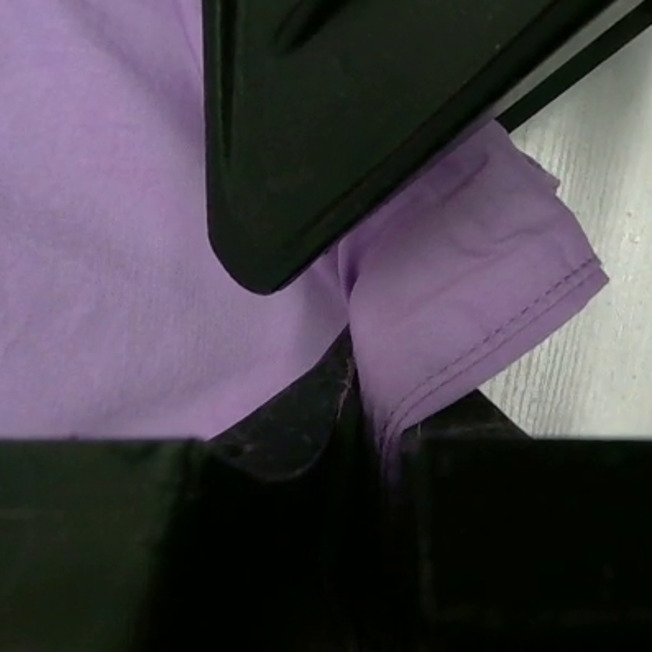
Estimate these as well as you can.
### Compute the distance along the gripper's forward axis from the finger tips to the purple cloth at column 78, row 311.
Around 0.015 m.

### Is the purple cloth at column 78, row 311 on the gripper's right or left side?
Left.

